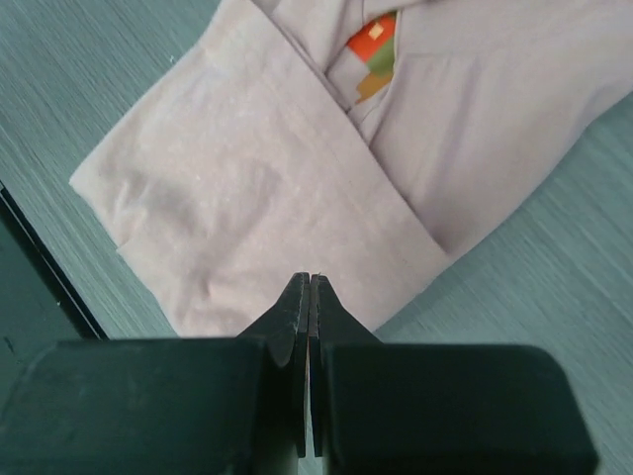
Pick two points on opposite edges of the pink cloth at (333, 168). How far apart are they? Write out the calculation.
True span ≈ 29.4 cm
Opposite edges: (78, 168), (551, 168)
Apparent span = 551 - 78 = 473 px
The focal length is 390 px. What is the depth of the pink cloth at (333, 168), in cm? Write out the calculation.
Distance = focal length · true span / apparent span = 390 · 29.4 / 473 = 24.2 cm
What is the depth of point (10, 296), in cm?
31.2
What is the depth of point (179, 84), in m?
0.246
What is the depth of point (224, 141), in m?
0.238
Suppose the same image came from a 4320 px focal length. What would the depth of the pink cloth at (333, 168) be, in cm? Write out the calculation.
Distance = focal length · true span / apparent span = 4320 · 29.4 / 473 = 268.5 cm
